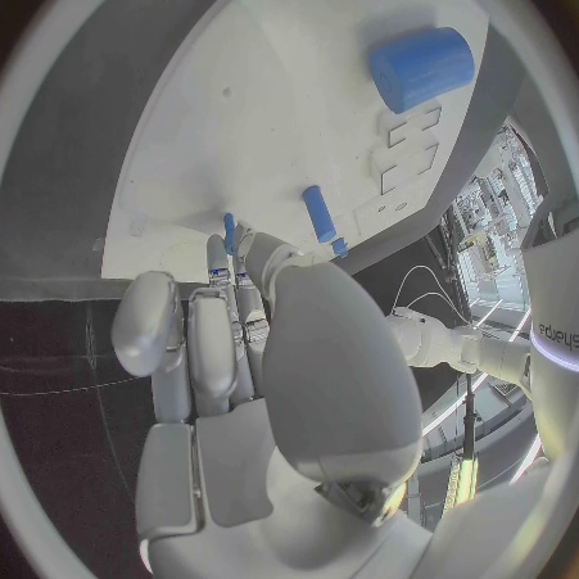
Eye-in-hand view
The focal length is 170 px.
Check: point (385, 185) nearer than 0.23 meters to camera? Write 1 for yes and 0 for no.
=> 1
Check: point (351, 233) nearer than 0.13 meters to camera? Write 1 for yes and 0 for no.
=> 0
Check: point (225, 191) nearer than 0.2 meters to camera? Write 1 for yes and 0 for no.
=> 1
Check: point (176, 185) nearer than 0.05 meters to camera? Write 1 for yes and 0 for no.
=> 0
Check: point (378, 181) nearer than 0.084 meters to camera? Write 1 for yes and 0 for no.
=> 0
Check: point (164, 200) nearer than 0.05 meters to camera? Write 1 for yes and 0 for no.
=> 0
